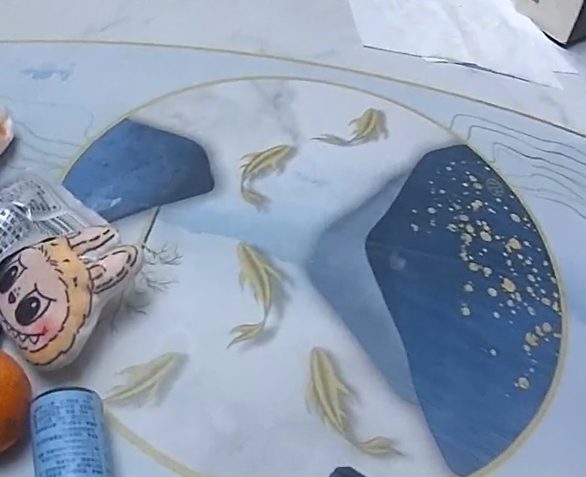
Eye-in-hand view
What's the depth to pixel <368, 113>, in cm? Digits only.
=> 32.7
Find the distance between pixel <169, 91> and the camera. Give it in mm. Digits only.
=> 315
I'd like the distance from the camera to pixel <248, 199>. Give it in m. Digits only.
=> 0.264
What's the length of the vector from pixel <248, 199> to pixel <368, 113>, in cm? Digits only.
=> 10.7
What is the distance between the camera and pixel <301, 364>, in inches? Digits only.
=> 8.3
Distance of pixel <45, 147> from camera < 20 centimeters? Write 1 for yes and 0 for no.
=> 0
